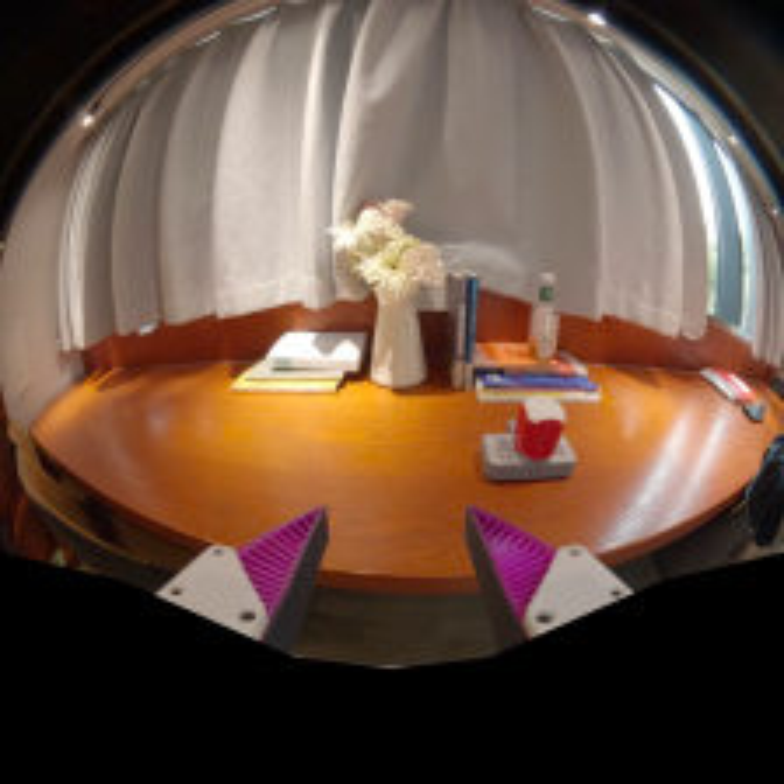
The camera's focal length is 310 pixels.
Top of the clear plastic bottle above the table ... 23.9 cm
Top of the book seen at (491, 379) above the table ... 2.8 cm
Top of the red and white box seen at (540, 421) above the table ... 10.9 cm
